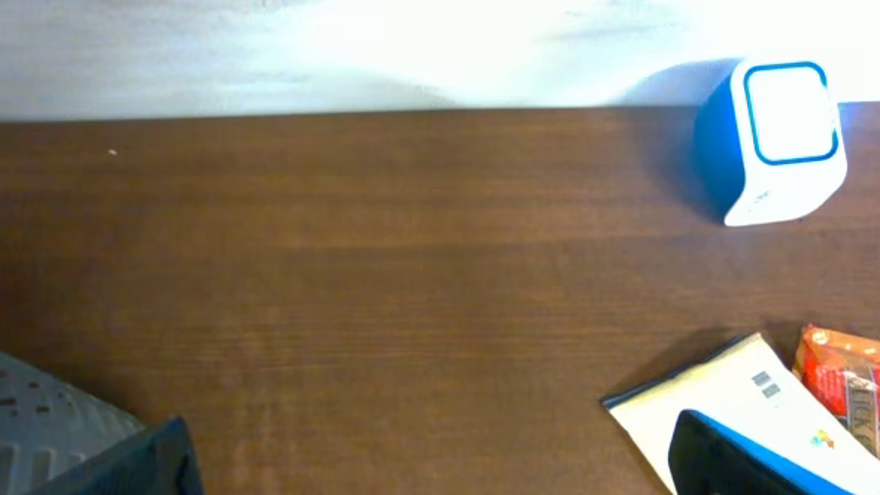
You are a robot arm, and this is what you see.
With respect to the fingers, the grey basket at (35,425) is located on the left.
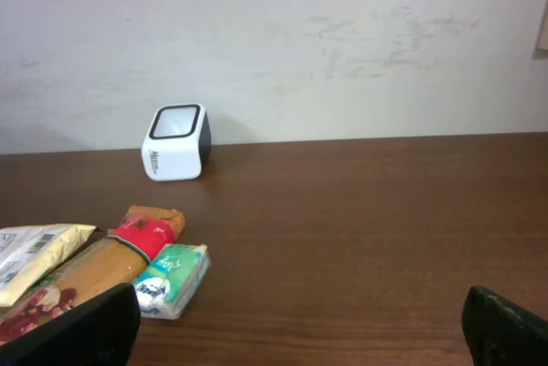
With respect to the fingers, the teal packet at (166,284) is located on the left.
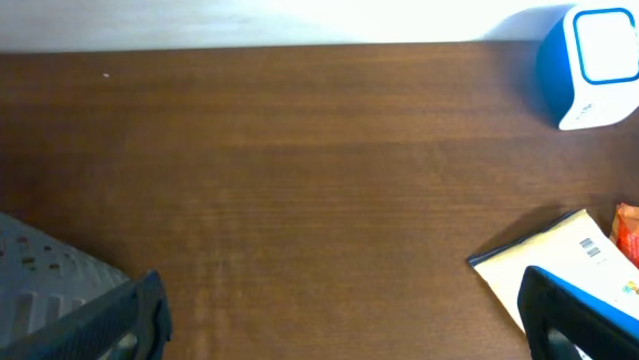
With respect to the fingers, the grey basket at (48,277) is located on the left.
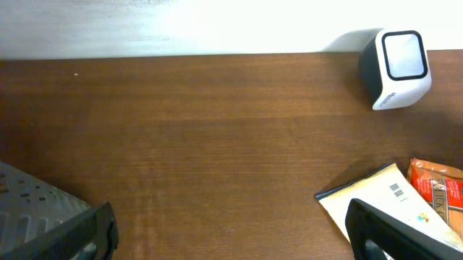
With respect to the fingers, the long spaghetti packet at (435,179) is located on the right.
